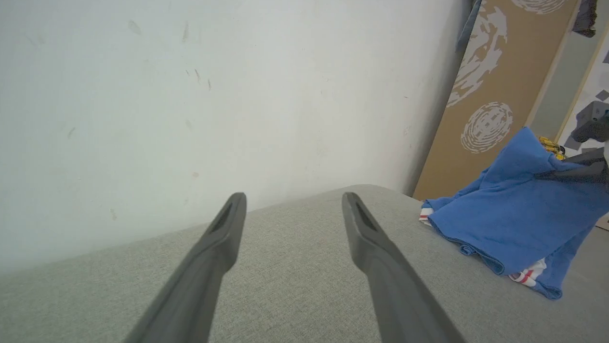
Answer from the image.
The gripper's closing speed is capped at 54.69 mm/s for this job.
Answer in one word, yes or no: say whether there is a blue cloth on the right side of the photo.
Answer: Yes
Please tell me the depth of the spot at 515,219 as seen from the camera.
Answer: 13.6 inches.
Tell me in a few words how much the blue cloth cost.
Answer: Can't tell from the photo.
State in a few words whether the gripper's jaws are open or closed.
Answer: The gripper is open.
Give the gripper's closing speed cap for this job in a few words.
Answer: 54.69 mm/s
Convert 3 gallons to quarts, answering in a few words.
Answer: 12 quarts
